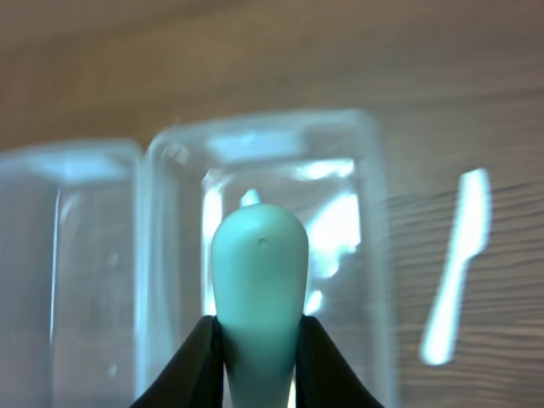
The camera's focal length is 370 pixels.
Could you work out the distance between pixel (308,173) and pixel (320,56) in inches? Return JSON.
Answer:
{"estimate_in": 5.1}
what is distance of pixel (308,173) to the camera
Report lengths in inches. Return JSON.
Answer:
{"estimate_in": 14.9}
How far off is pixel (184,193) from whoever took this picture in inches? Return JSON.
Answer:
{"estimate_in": 15.8}
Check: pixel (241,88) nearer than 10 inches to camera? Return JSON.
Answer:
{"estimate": false}
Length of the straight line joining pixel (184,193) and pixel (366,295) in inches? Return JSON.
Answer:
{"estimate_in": 8.5}
